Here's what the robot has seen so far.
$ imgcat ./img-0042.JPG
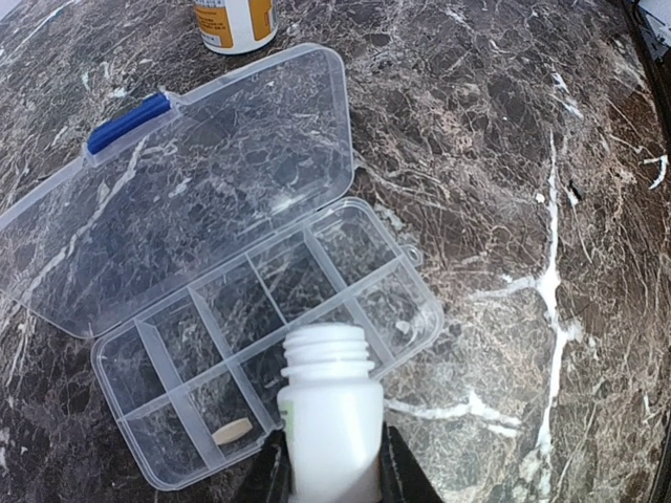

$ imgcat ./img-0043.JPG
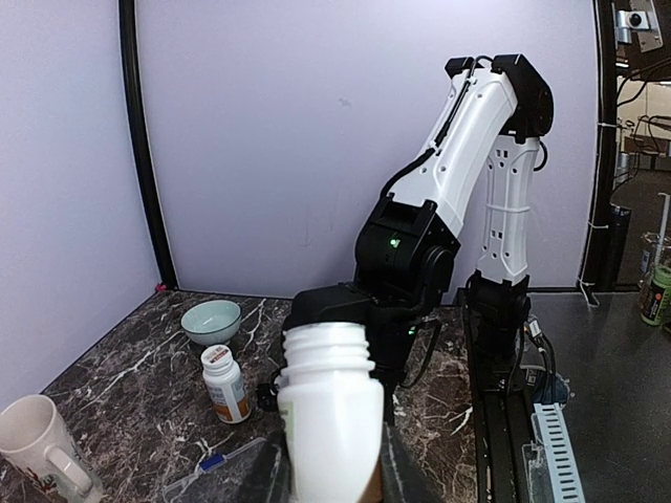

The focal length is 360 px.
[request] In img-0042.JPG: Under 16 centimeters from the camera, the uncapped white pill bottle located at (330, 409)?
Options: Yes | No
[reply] Yes
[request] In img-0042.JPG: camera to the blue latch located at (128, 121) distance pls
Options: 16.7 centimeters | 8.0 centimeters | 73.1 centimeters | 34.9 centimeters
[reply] 8.0 centimeters
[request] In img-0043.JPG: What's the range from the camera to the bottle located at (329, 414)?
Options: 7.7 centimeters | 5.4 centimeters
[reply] 7.7 centimeters
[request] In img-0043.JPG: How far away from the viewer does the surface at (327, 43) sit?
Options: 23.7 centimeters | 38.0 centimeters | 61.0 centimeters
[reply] 61.0 centimeters
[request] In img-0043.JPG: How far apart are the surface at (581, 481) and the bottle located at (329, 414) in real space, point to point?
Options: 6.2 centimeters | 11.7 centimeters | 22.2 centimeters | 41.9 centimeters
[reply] 41.9 centimeters
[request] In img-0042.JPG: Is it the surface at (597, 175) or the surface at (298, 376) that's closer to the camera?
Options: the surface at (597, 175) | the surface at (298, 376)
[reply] the surface at (298, 376)
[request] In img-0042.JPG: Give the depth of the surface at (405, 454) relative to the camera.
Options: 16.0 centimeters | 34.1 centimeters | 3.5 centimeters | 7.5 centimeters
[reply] 7.5 centimeters
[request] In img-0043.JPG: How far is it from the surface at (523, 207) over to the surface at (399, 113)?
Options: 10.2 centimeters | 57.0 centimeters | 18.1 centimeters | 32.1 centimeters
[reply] 32.1 centimeters
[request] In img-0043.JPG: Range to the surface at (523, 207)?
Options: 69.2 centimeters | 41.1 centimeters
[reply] 41.1 centimeters
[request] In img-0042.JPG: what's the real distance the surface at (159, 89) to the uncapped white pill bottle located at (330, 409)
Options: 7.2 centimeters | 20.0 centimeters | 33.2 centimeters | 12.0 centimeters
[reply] 20.0 centimeters
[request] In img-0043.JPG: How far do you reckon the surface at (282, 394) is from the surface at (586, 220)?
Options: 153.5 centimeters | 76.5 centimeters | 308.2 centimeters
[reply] 76.5 centimeters
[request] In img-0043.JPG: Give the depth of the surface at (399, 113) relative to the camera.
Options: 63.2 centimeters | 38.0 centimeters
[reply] 63.2 centimeters
